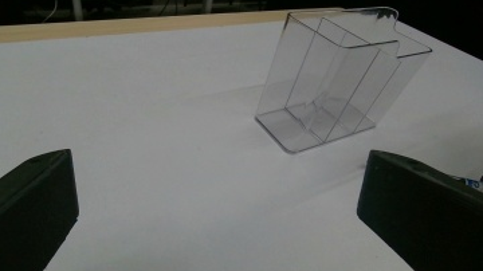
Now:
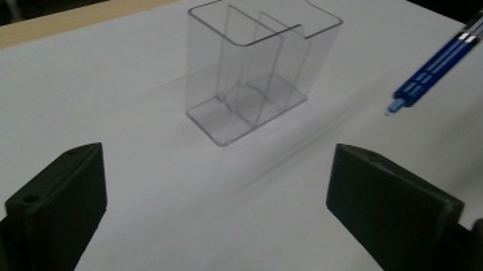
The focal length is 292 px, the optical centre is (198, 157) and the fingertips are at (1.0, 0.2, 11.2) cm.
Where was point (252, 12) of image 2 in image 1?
[344, 27]
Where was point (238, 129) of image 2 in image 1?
[307, 141]
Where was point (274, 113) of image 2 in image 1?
[343, 133]
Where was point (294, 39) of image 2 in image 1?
[387, 55]
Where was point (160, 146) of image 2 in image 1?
[227, 144]
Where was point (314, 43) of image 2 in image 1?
[401, 66]
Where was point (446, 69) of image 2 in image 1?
out of view
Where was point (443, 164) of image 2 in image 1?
out of view
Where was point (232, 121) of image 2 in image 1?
[302, 133]
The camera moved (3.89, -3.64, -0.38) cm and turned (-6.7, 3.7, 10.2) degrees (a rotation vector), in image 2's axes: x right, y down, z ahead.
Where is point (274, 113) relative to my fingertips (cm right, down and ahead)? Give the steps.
Match in image 1: (343, 133)
Lens distortion: small
Corrected for the turn = (343, 133) rotated by (6.7, -3.7, -10.2) degrees = (314, 76)
Shift in x = 314 - 274 = 40 px
Pixels from centre = 314 - 198 = 116 px
Depth = (focal length * move right - pixels from centre * move ahead) / shift = (292 * 3.89 - 116 * (-0.38)) / 40 = (1135.88 - (-44.08)) / 40 = 1179.96 / 40 = 29.5 cm
Right of the camera = (x - centre x) * depth / focal length = (274 - 198) * 29.5 / 292 = 7.7 cm
Down from the camera = (y - centre y) * depth / focal length = (113 - 157) * 29.5 / 292 = -4.4 cm
Offset = (right, down, depth) - fingertips = (7.7, -4.4, 29.5) - (1.0, 0.2, 11.2) = (6.7, -4.6, 18.3) cm
Is that point where the fingertips would close? no
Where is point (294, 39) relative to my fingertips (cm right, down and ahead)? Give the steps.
Match in image 1: (387, 55)
Lens distortion: small
Corrected for the turn = (387, 55) rotated by (6.7, -3.7, -10.2) degrees = (347, -12)
Shift in x = 347 - 294 = 53 px
Pixels from centre = 347 - 198 = 149 px
Depth = (focal length * move right - pixels from centre * move ahead) / shift = (292 * 3.89 - 149 * (-0.38)) / 53 = (1135.88 - (-56.62)) / 53 = 1192.5 / 53 = 22.5 cm
Right of the camera = (x - centre x) * depth / focal length = (294 - 198) * 22.5 / 292 = 7.4 cm
Down from the camera = (y - centre y) * depth / focal length = (39 - 157) * 22.5 / 292 = -9.1 cm
Offset = (right, down, depth) - fingertips = (7.4, -9.1, 22.5) - (1.0, 0.2, 11.2) = (6.4, -9.3, 11.3) cm
Is that point where the fingertips would close? no
